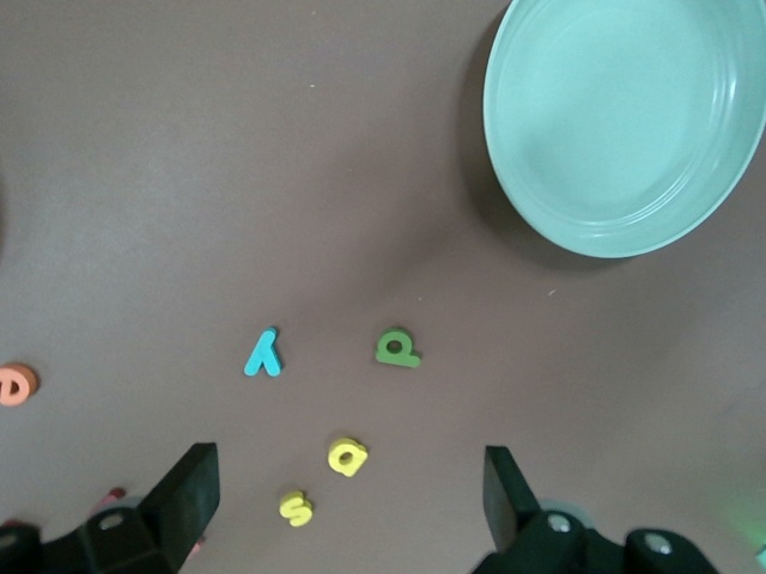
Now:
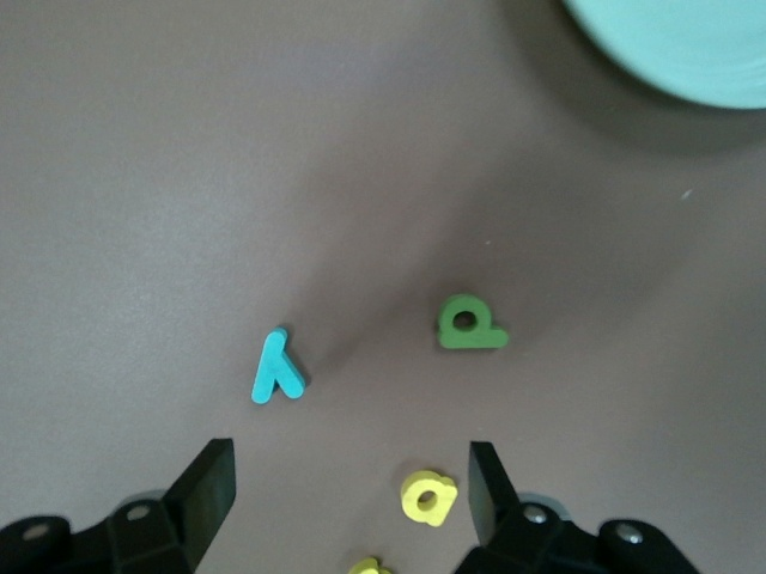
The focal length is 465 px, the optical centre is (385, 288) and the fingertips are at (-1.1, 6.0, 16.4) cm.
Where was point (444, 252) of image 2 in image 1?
[390, 300]
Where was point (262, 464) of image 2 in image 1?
[241, 416]
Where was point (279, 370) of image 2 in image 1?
[266, 355]
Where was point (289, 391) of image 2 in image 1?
[270, 370]
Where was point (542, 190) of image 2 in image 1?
[460, 271]
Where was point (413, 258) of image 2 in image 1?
[369, 300]
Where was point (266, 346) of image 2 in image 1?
[261, 338]
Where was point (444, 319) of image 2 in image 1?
[381, 343]
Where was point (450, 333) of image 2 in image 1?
[383, 352]
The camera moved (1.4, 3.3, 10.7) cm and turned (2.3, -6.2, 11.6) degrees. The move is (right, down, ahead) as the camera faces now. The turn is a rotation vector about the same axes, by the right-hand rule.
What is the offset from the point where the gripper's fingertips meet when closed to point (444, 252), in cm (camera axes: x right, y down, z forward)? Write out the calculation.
Same point in image 1: (390, 300)
Lens distortion: small
With the camera's turn undone = (390, 300) rotated by (-2.3, 6.2, -11.6) degrees = (445, 312)
Disparity in y = 312 - 252 = 60 px
Pixels from centre = 312 - 288 = 24 px
Depth = (focal length * move down - pixels from centre * move ahead) / disparity = (465 * 3.3 - 24 * 10.7) / 60 = (1534.5 - 256.8) / 60 = 1277.7 / 60 = 21.3 cm
Right of the camera = (x - centre x) * depth / focal length = (444 - 385) * 21.3 / 465 = 2.7 cm
Down from the camera = (y - centre y) * depth / focal length = (252 - 288) * 21.3 / 465 = -1.6 cm
From the fingertips = (right, down, depth) - fingertips = (2.7, -1.6, 21.3) - (-1.1, 6.0, 16.4) = (3.8, -7.6, 4.9) cm
Would the fingertips close on that exact spot? no
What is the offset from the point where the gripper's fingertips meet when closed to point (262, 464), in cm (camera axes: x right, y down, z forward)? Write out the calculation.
Same point in image 1: (241, 416)
Lens distortion: small
With the camera's turn undone = (241, 416) rotated by (-2.3, 6.2, -11.6) degrees = (323, 454)
Disparity in x = 323 - 262 = 61 px
Pixels from centre = 323 - 385 = -62 px
Depth = (focal length * move right - pixels from centre * move ahead) / disparity = (465 * 1.4 - (-62) * 10.7) / 61 = (651 - (-663.4)) / 61 = 1314.4 / 61 = 21.5 cm
Right of the camera = (x - centre x) * depth / focal length = (262 - 385) * 21.5 / 465 = -5.7 cm
Down from the camera = (y - centre y) * depth / focal length = (464 - 288) * 21.5 / 465 = 8.1 cm
From the fingertips = (right, down, depth) - fingertips = (-5.7, 8.1, 21.5) - (-1.1, 6.0, 16.4) = (-4.6, 2.1, 5.1) cm
Would the fingertips close on that exact spot? no
